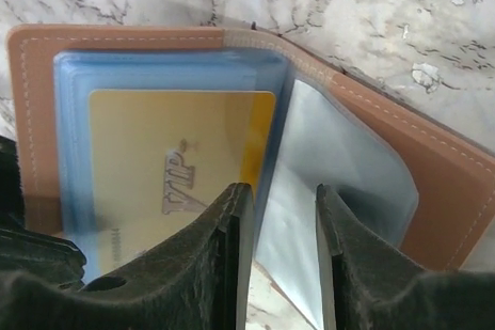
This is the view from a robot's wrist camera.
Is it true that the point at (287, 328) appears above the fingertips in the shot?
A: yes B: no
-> B: no
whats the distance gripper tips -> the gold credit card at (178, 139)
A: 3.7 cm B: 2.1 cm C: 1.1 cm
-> A: 3.7 cm
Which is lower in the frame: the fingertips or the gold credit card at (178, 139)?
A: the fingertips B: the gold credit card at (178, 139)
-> A: the fingertips
